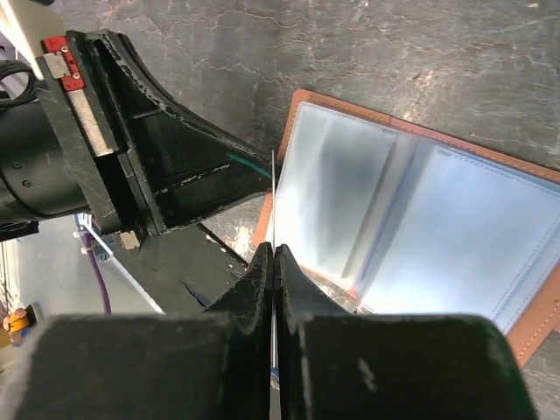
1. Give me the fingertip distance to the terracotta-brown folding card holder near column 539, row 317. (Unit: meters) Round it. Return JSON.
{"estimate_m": 0.12}
